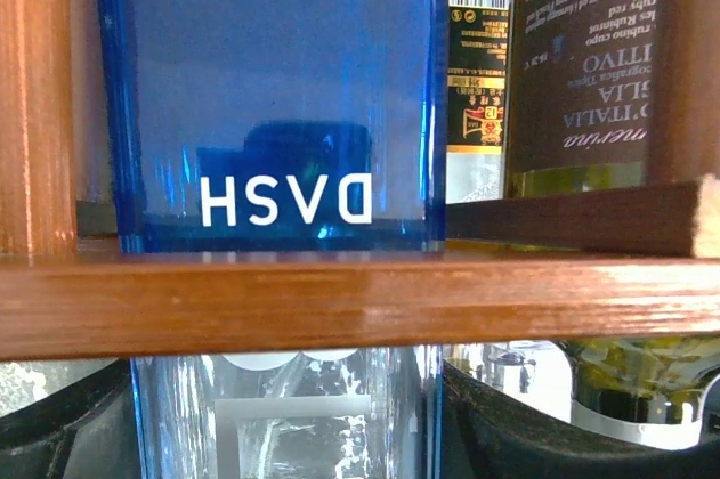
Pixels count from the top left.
From the fingertips, the distance to the wooden board @ 100,305 comes to 4.2 in.
The straight-line distance between the gripper tips and the bottle @ 278,97 is 3.4 in.
